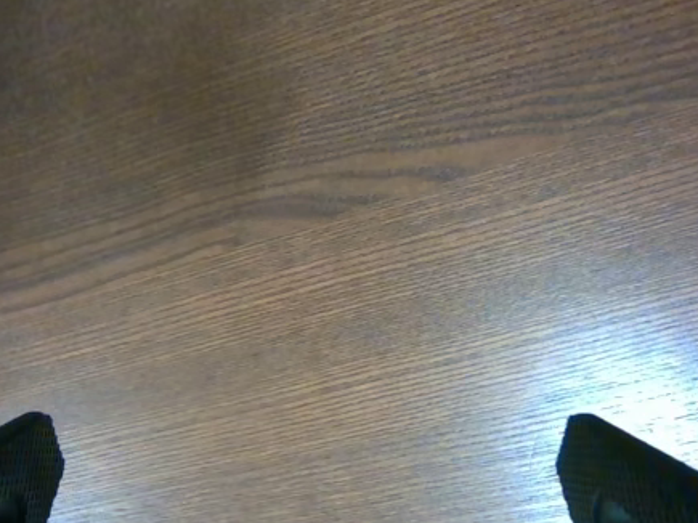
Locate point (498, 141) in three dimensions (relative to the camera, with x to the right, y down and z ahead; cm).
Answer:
(6.0, -4.9, 21.7)

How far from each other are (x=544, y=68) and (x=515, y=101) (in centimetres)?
1.7

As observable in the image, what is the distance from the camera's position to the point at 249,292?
22.9cm

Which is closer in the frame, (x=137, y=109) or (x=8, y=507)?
(x=8, y=507)

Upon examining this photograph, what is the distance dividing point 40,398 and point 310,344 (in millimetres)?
135

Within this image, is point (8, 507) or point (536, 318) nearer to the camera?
point (8, 507)

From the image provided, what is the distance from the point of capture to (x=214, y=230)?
0.226 meters

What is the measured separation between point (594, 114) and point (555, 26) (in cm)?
3.8

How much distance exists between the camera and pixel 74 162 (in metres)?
0.226

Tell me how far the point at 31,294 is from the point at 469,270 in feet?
0.659

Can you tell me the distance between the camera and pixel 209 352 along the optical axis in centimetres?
23.3

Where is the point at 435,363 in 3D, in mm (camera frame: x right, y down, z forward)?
(37, 44, 229)

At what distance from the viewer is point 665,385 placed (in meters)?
0.226

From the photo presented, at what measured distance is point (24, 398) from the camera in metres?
0.240

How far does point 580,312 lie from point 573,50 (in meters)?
0.106

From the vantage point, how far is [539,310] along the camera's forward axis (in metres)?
0.225

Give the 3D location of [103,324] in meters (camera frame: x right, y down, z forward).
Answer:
(-0.114, 0.030, 0.234)

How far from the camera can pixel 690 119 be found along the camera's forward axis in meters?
0.213

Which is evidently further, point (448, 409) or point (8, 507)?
point (448, 409)

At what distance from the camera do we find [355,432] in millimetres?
235

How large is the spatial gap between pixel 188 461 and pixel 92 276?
97mm
